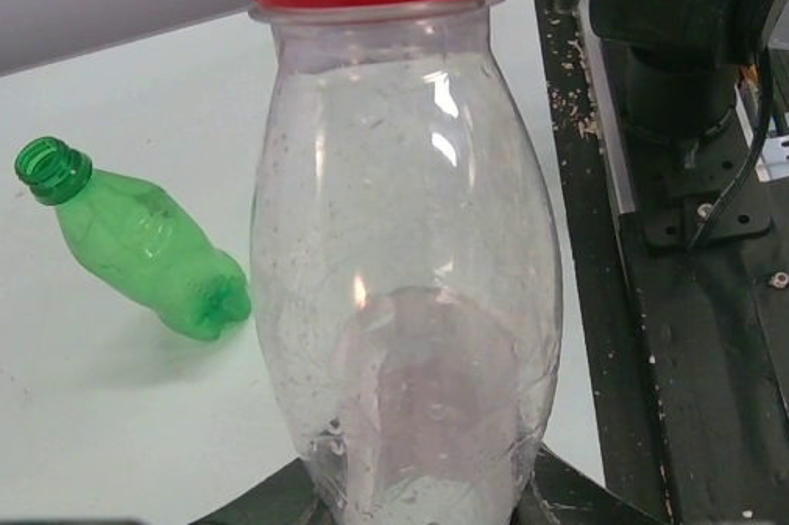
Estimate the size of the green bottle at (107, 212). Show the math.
Actual size: about 15.0 cm
Edge pixels: (33, 140), (224, 327)
Apparent size = sqrt((224 - 33)^2 + (327 - 140)^2) = 267 px
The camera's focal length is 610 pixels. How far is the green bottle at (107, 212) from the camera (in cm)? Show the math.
Depth = focal length * actual size / apparent size = 610 * 15.0 / 267 = 34.3 cm
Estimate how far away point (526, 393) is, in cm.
8.9
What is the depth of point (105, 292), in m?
0.459
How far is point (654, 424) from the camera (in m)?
0.326
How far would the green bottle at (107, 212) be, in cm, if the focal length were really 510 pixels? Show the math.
Depth = focal length * actual size / apparent size = 510 * 15.0 / 267 = 28.7 cm
